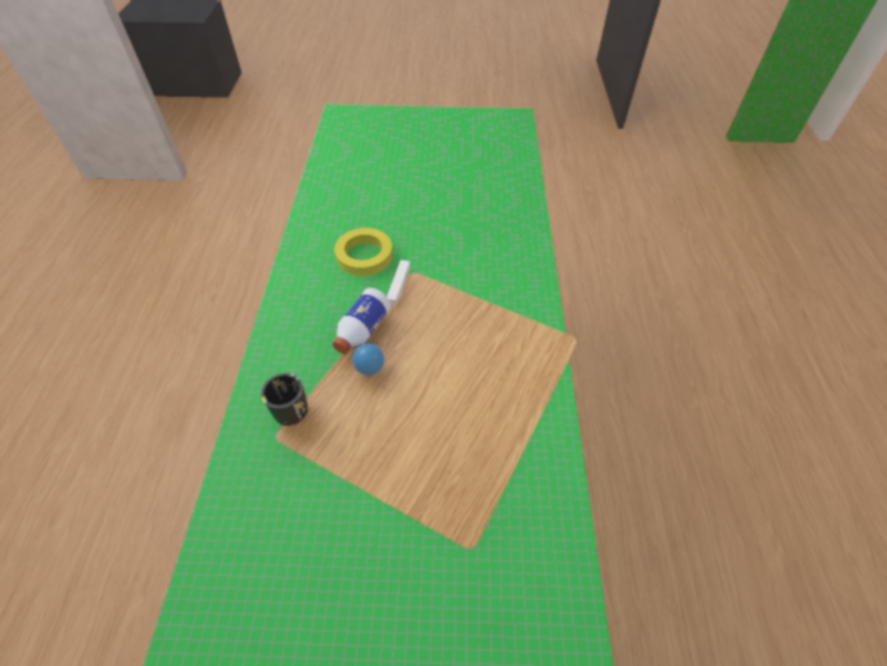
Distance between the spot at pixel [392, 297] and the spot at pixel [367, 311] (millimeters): 79 millimetres
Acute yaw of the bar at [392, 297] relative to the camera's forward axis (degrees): 12°
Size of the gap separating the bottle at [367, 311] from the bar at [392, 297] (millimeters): 17 millimetres
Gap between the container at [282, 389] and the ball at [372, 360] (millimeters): 87 millimetres
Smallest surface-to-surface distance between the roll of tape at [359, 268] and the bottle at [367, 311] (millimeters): 77 millimetres
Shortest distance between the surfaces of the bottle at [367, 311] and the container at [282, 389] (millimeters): 92 millimetres
